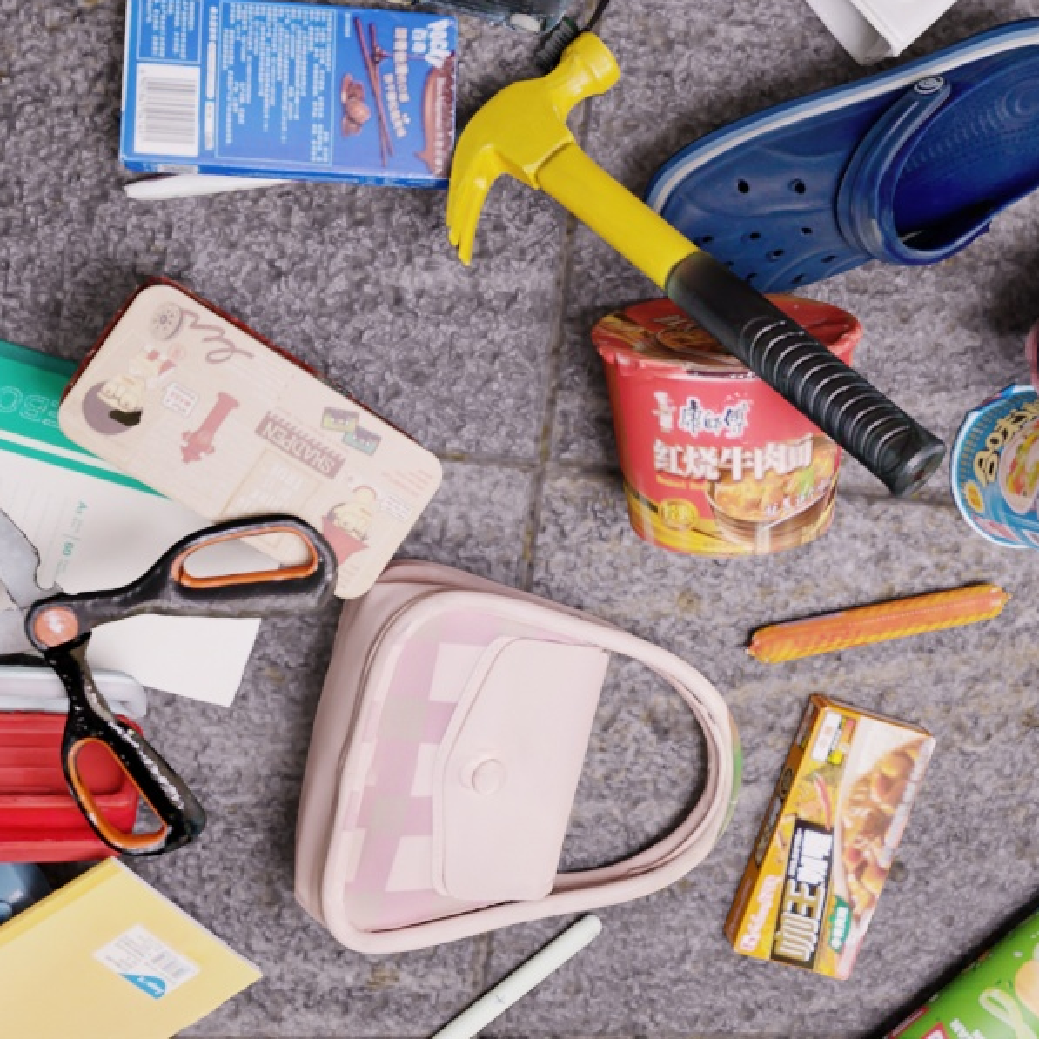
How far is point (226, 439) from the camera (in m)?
0.747
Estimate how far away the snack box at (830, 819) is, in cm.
92.7
